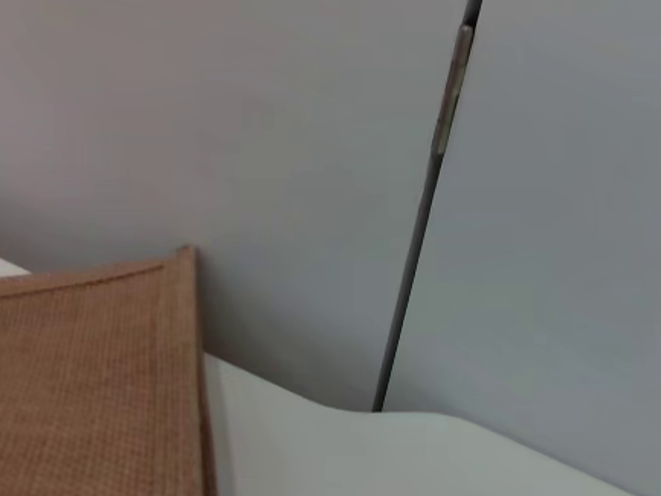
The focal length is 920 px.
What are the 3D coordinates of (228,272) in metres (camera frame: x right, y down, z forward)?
(-0.043, 0.010, 0.387)

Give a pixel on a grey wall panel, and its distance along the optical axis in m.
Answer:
[156, 103], 0.351 m

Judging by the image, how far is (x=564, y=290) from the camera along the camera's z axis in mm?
312

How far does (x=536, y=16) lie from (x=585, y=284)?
94mm

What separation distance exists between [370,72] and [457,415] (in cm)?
15.1

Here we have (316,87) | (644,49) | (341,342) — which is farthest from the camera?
(341,342)

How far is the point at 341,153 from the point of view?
1.054 feet

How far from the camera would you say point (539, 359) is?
0.34m

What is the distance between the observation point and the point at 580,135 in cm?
27.7

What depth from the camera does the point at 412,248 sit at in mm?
331

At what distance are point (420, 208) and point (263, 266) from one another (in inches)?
3.26

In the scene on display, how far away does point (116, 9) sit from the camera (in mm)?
336

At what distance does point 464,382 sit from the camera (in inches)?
14.13

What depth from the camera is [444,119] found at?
0.965 feet

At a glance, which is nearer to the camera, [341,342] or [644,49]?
[644,49]

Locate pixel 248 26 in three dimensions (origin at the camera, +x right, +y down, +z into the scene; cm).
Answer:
(-2.7, -7.3, 31.0)

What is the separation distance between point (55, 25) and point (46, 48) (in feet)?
0.04

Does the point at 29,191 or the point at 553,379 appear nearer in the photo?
the point at 553,379
